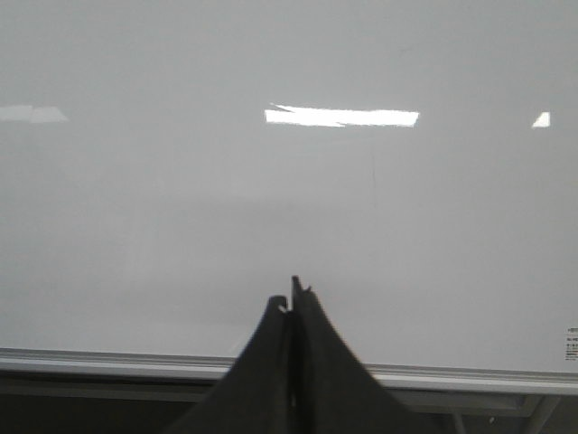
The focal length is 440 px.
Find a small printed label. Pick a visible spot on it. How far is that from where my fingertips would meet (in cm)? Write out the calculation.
Where the fingertips would meet: at (297, 328), depth ~ 11.7 cm
Small printed label: at (572, 343), depth ~ 37.6 cm
Ahead = object depth - fingertip depth = 37.6 - 11.7 = 25.9 cm
Right of the fingertips ~ 23.7 cm
Down from the fingertips ~ 8.3 cm
Straight-line distance = sqrt(ahead**2 + right**2 + down**2) = sqrt(25.9**2 + 23.7**2 + 8.3**2) = 36.1 cm
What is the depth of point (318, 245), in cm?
35.8
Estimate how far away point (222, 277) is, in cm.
36.5
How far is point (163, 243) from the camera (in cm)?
35.9
